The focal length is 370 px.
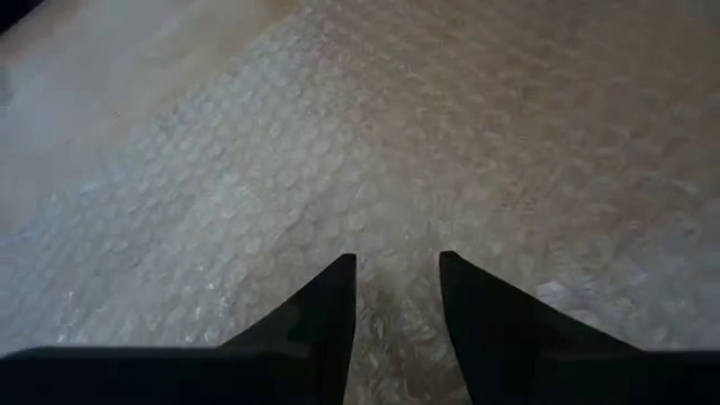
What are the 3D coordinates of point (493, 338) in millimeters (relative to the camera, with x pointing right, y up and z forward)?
(26, -26, 71)

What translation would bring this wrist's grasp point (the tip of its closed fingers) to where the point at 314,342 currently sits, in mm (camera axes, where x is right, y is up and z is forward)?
(-18, -3, -51)

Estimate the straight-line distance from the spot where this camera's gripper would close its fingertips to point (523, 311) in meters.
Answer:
0.046

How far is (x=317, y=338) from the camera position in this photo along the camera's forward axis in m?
0.060

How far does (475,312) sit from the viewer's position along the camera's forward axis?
0.260 feet

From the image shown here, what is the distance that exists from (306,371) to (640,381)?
1.57 inches

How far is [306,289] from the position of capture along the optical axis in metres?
0.080

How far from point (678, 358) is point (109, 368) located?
0.054 m

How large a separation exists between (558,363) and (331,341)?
1.46 inches

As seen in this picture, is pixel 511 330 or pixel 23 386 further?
pixel 511 330

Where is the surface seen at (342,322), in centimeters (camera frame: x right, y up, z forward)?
(-0.4, -2.5, 7.8)

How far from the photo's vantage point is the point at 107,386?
0.035m

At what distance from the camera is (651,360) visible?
37 mm

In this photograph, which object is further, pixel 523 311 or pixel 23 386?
pixel 523 311

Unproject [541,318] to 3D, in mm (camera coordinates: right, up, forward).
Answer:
(32, -20, 66)

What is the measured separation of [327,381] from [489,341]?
0.033 metres

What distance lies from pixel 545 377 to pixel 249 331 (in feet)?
0.157

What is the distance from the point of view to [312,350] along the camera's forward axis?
5.6cm

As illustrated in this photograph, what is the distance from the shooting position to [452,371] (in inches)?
3.92

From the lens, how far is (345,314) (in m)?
0.081

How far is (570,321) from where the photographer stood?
0.214 ft

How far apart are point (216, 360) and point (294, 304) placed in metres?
0.038
